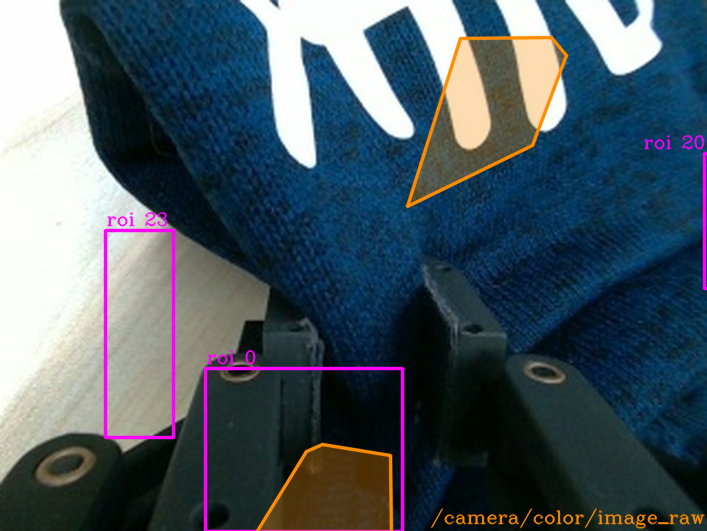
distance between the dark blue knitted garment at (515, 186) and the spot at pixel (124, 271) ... 106 millimetres.
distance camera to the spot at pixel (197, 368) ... 121 millimetres.
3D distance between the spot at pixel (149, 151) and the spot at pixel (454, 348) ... 68 millimetres.
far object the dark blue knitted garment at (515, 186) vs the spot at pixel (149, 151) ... The dark blue knitted garment at (515, 186).
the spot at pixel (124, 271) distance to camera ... 119 millimetres.
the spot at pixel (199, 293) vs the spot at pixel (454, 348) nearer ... The spot at pixel (454, 348).
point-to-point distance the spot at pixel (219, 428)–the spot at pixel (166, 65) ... 54 millimetres.
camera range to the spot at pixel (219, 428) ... 59 millimetres.
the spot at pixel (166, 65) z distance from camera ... 71 millimetres.
